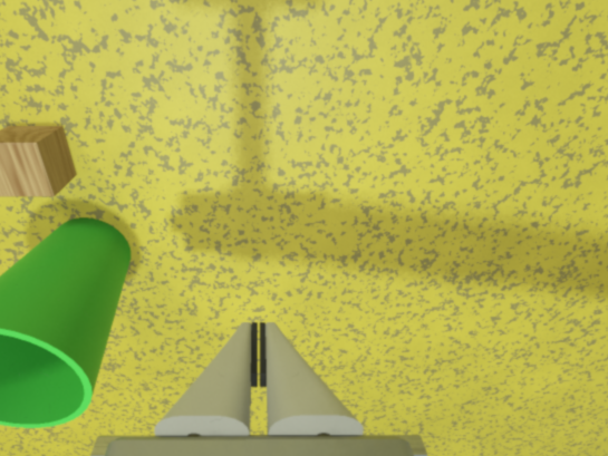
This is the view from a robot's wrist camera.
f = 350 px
d_depth(the surface at (511, 93), the cup at (38, 310))	63 mm
foreground pick, the block at (27, 161) vs the surface at (253, 423)	The block at (27, 161)
the surface at (157, 409) observed depth	293 mm
true distance the block at (27, 161) to the cup at (38, 310)	67 mm
depth gap the surface at (161, 310) vs the surface at (253, 173)	45 mm
sensor-to-surface at (474, 381) distance	318 mm
